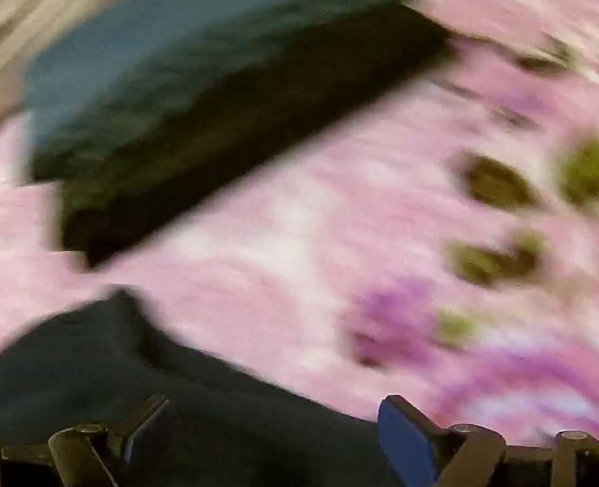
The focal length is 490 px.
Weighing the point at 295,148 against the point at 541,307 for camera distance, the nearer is the point at 541,307.
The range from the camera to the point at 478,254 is 10.4 in.
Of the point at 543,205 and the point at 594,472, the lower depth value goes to the point at 594,472.
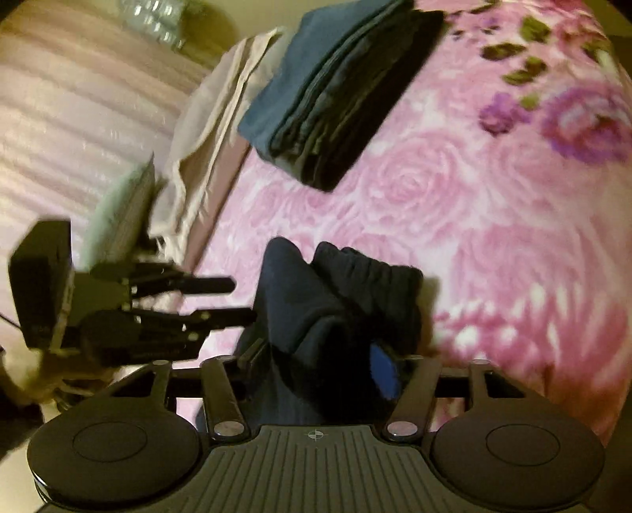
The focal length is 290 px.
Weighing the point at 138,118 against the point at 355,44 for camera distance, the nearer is the point at 355,44.
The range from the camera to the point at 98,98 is 51.2 in.
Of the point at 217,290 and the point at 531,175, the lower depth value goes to the point at 531,175.
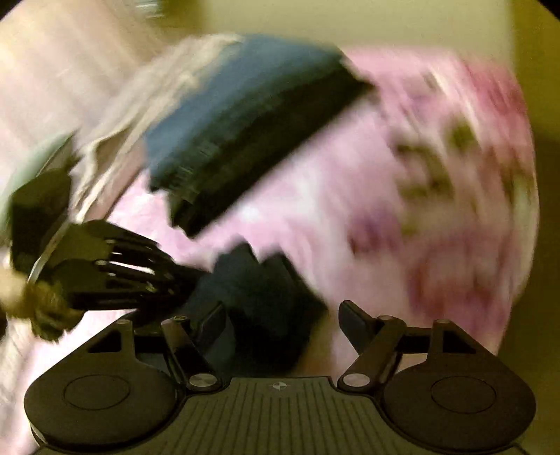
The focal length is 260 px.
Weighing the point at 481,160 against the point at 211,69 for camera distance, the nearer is the point at 481,160.
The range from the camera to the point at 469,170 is 8.5 in.
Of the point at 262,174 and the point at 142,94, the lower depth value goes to the point at 262,174.
